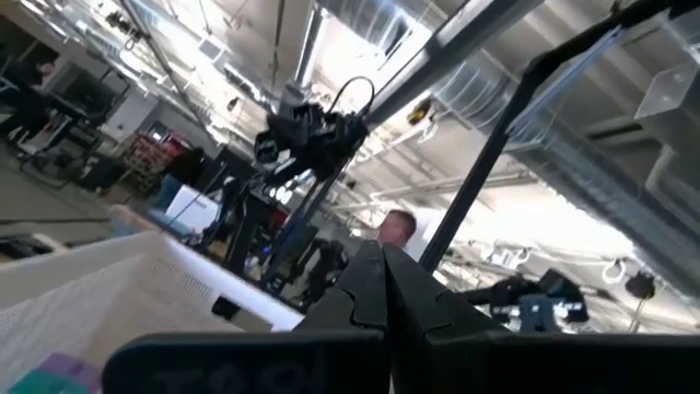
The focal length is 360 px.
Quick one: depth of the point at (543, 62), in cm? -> 97.6 centimetres.
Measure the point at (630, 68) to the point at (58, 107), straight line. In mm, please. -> 5596 millimetres.
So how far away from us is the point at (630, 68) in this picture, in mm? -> 1905 millimetres.
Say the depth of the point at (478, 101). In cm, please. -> 225.6 centimetres.
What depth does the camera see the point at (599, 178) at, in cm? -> 237.8 centimetres.
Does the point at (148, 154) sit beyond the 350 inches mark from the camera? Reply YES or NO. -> NO.
